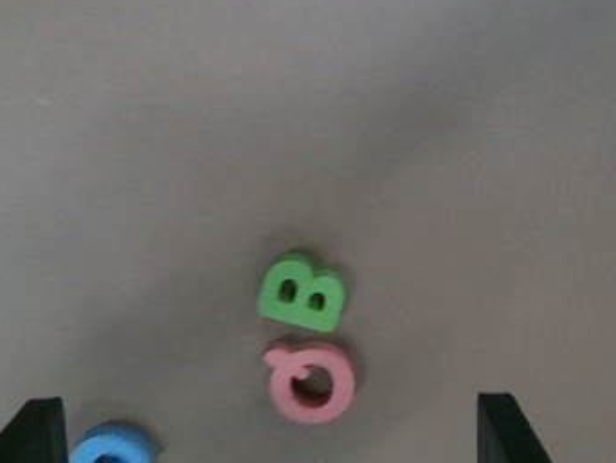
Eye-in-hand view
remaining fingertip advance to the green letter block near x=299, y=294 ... 10 cm
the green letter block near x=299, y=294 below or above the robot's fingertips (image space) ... above
